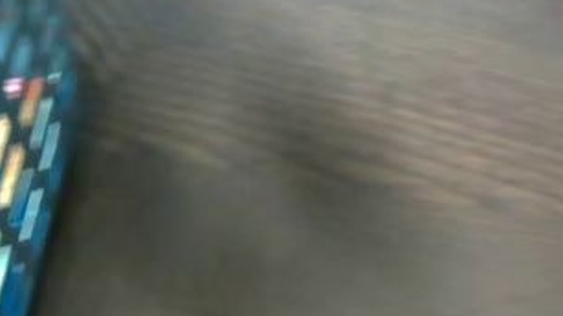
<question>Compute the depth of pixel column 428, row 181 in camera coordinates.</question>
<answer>about 38.4 cm</answer>
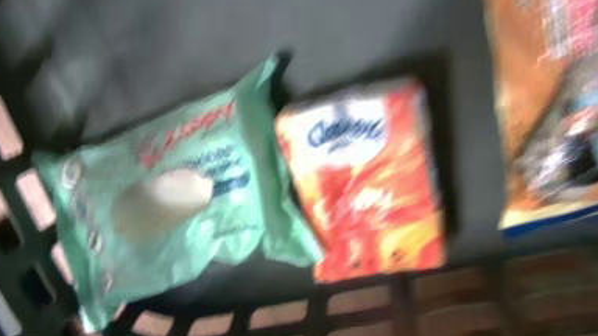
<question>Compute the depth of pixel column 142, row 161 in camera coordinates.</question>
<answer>about 20.6 cm</answer>
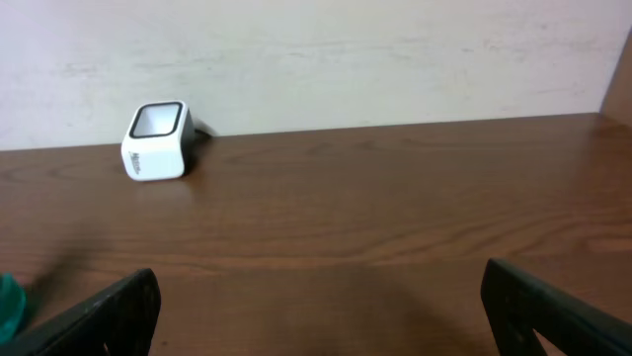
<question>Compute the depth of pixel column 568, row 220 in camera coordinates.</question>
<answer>about 34.7 cm</answer>
